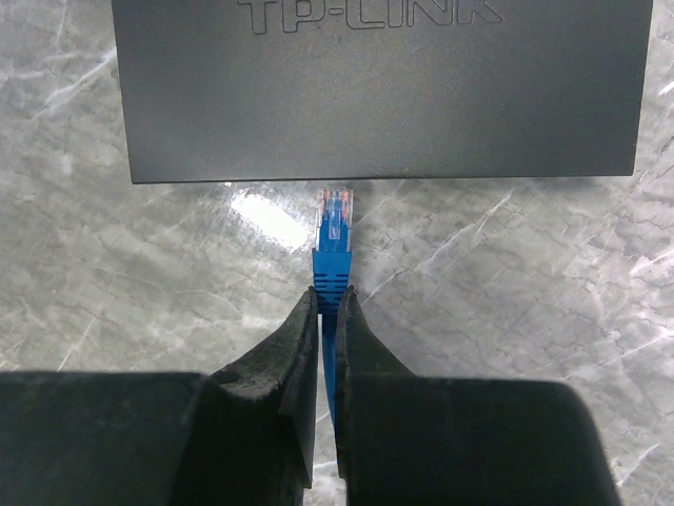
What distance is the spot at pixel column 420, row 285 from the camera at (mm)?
161
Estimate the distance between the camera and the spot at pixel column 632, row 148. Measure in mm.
123
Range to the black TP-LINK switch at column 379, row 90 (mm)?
128
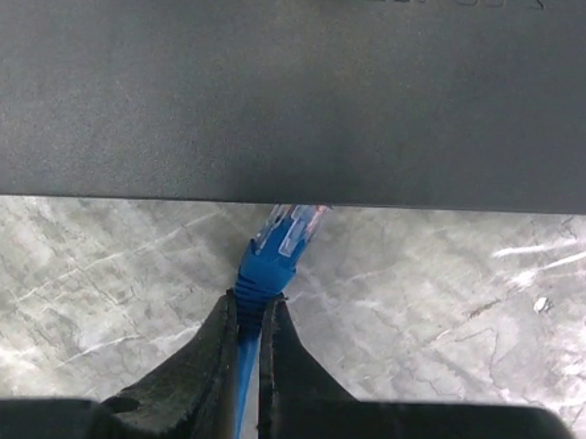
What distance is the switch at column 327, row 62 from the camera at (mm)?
113
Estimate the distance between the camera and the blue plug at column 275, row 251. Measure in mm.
138
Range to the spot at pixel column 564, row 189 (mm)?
124
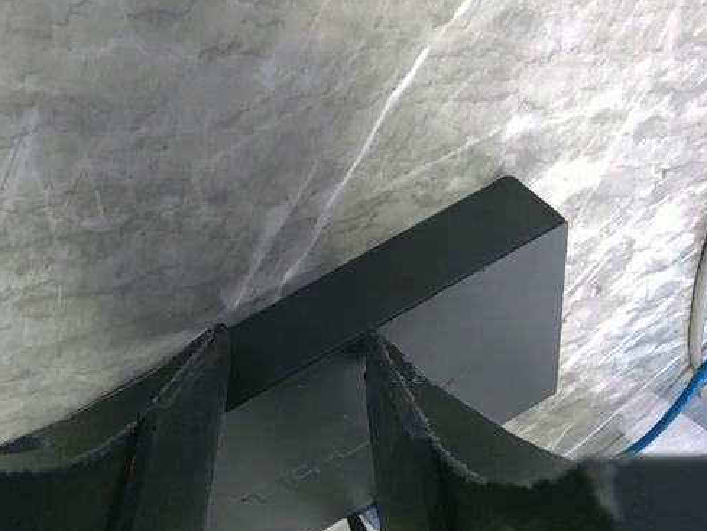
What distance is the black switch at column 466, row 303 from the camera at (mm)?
158
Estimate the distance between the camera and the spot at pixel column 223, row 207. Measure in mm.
133
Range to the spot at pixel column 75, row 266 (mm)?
125
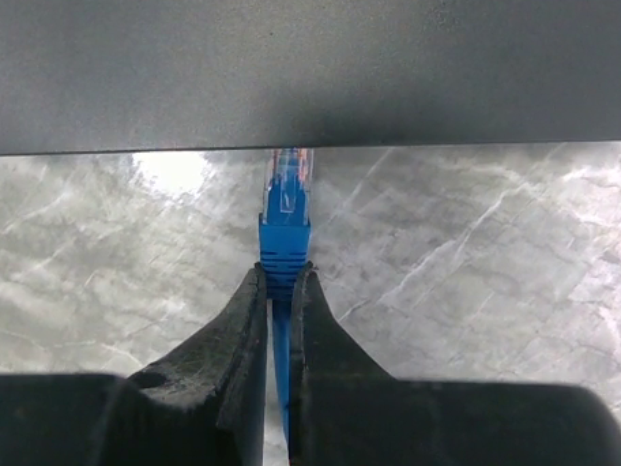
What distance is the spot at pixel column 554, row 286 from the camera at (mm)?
155
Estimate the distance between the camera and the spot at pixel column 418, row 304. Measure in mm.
157
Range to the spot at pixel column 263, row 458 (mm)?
86
